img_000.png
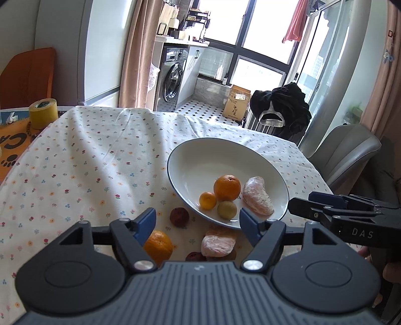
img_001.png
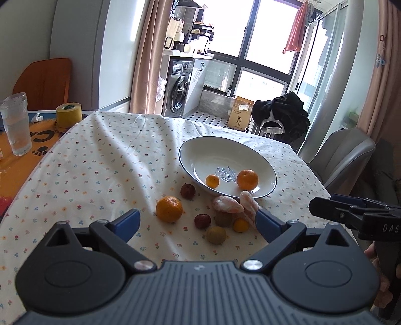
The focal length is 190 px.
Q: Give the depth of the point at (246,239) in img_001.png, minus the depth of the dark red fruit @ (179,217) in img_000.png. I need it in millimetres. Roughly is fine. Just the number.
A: 37
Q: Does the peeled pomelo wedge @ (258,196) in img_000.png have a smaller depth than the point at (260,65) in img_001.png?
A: Yes
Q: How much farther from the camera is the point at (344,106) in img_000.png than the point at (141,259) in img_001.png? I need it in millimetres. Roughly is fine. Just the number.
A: 916
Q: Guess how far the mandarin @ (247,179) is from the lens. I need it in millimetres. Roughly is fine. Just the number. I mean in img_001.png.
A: 343
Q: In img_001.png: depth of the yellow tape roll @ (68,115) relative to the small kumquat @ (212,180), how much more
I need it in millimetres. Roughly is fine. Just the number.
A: 70
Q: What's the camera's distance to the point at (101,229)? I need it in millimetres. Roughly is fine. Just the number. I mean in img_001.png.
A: 81
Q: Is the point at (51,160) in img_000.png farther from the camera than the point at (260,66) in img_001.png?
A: No
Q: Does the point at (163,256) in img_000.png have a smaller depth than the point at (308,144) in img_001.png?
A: Yes
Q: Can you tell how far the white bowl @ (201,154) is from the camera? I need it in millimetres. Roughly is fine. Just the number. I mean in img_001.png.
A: 415
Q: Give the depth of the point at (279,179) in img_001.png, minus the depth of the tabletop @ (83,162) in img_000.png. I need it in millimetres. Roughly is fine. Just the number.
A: 162
